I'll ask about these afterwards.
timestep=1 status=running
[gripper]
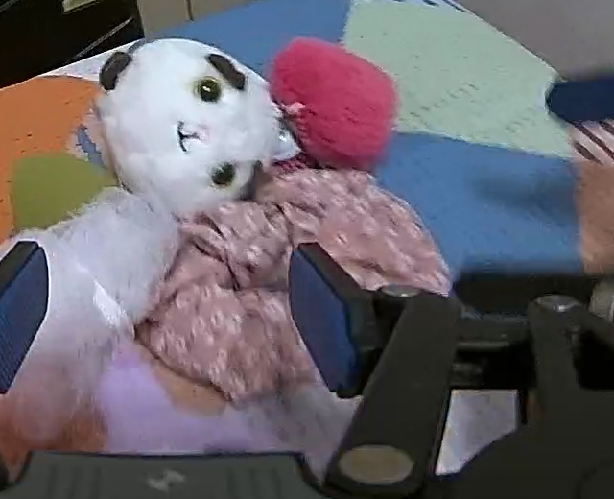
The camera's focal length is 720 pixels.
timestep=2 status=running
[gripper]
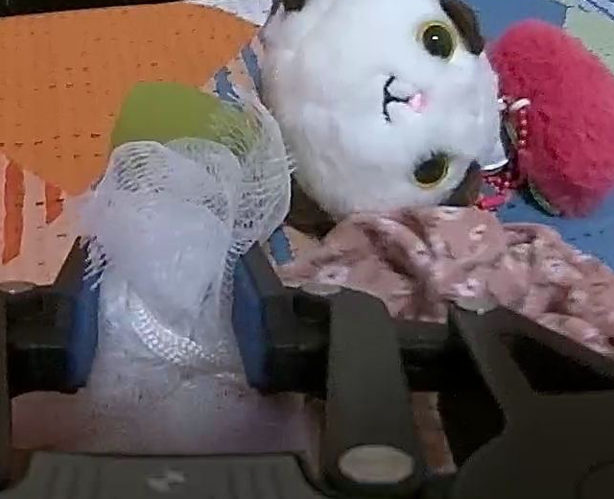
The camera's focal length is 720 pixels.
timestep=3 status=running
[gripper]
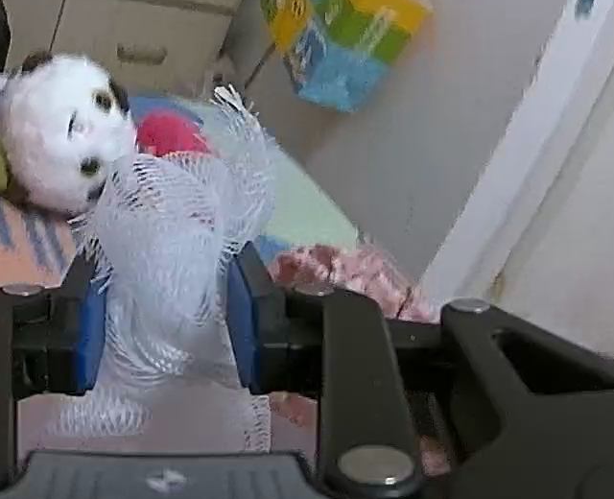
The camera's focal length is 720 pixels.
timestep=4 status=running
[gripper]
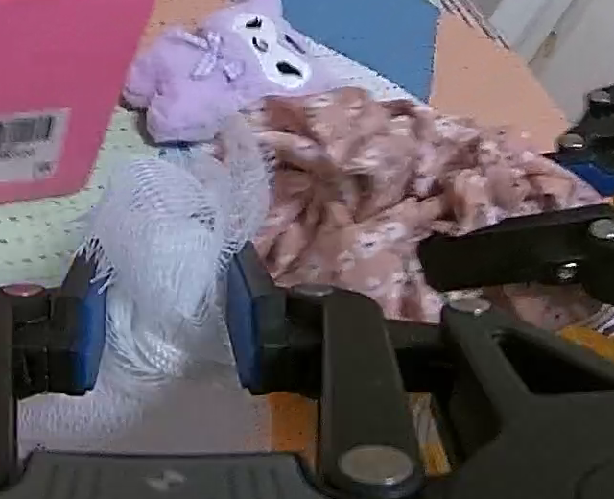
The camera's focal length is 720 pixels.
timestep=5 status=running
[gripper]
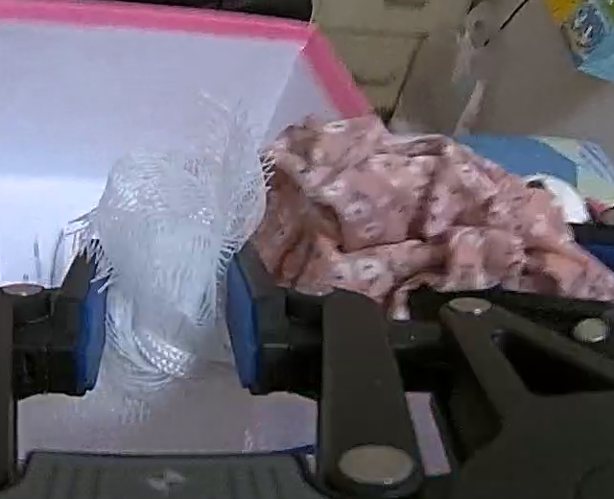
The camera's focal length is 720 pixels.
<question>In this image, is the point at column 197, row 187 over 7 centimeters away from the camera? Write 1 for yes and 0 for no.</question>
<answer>1</answer>
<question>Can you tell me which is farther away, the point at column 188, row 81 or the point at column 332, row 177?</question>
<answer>The point at column 188, row 81.</answer>
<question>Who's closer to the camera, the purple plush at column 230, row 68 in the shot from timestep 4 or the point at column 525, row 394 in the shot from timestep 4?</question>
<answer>The point at column 525, row 394 in the shot from timestep 4.</answer>
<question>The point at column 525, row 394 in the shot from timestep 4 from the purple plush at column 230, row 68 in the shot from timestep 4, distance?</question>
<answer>26.2 centimeters.</answer>
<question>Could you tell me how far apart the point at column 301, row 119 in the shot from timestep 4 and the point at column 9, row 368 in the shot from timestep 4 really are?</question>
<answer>11.5 centimeters.</answer>
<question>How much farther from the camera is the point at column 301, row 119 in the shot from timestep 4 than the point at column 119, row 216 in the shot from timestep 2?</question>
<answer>4.3 centimeters.</answer>
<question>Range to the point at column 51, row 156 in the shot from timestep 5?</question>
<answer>34.1 centimeters.</answer>
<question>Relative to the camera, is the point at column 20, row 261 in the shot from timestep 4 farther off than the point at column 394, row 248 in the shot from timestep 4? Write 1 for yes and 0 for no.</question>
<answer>1</answer>
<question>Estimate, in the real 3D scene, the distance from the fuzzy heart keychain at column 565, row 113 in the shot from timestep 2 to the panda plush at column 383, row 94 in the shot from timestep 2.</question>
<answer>7.5 centimeters.</answer>
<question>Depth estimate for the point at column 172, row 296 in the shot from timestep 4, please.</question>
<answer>13.7 centimeters.</answer>
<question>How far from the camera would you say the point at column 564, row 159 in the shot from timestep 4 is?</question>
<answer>19.8 centimeters.</answer>
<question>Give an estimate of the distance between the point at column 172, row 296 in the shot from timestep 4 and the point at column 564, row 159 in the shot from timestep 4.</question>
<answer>12.2 centimeters.</answer>
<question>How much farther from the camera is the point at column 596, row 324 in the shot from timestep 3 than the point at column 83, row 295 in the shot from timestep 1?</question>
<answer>106.8 centimeters.</answer>
